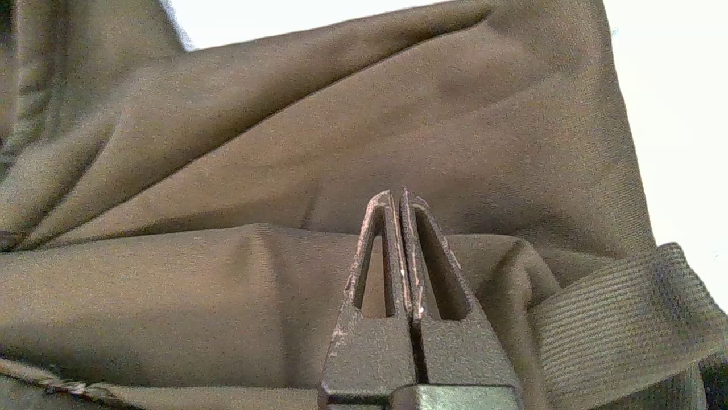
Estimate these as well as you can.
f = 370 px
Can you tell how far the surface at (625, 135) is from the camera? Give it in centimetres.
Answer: 17.3 centimetres
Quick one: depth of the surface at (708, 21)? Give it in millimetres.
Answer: 174 millimetres
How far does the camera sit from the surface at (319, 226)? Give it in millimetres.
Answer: 194 millimetres
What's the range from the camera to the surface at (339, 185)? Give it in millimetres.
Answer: 193 millimetres
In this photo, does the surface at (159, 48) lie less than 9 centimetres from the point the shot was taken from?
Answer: No
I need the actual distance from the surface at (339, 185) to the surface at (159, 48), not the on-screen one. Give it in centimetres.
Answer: 14.4 centimetres
